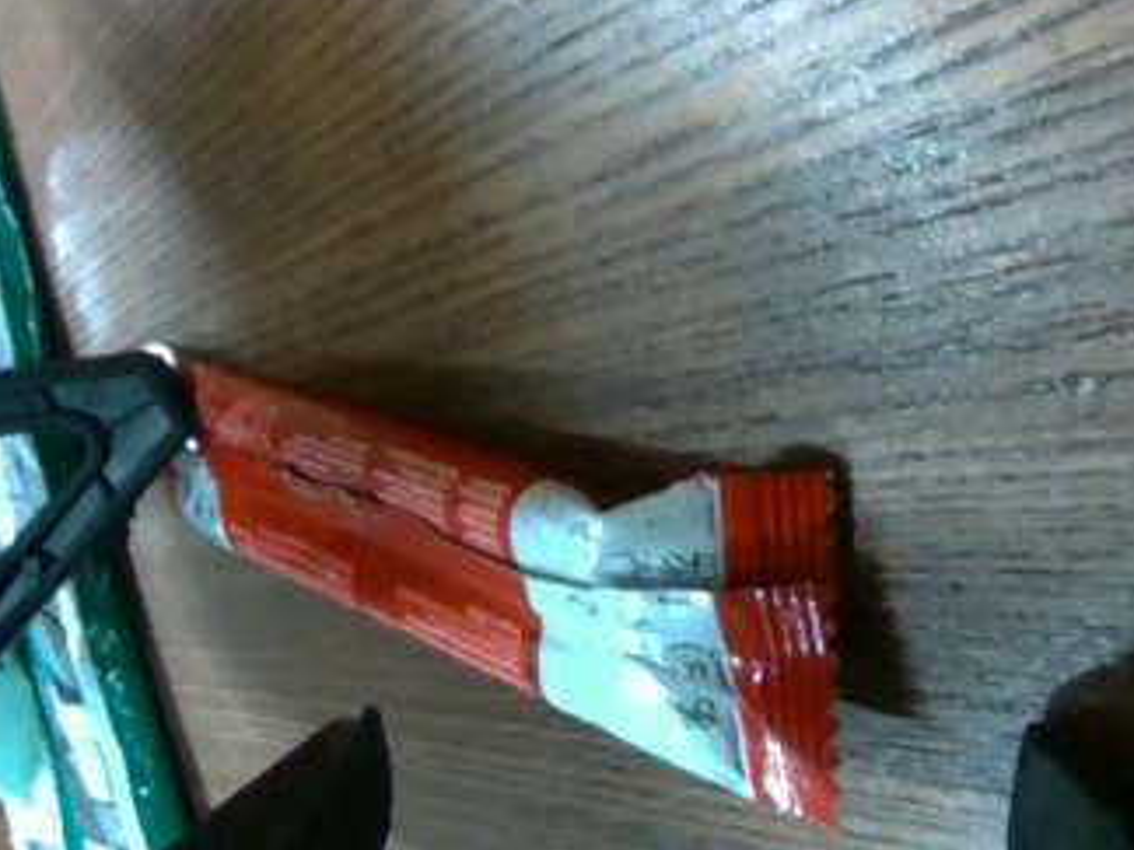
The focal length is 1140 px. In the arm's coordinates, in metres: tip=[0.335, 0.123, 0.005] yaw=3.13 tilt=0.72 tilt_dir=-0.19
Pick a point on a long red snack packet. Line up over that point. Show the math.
Long red snack packet: pixel (694, 666)
Where the gripper would land: (794, 708)
Gap right in the image ≈ -0.010 m
Gap up in the image ≈ 0.002 m
Image right, in the arm's axes = (cos(yaw), sin(yaw)) = (cos(3.13), sin(3.13)) = (-1.000, 0.012)
Image up, in the arm's axes = (-sin(yaw), cos(yaw)) = (-0.012, -1.000)
Move = gap right * image right + gap up * image up = -0.010 * (-1.000, 0.012) + 0.002 * (-0.012, -1.000) = (0.010, -0.002) m
Goal = tip + move = (0.335, 0.123) + (0.010, -0.002) = (0.345, 0.121) m
Distance to move = sqrt(0.010^2 + (-0.002)^2) = 0.010 m
Lined up before moving (within 0.02 m)? 0.010 < 0.02, so yes
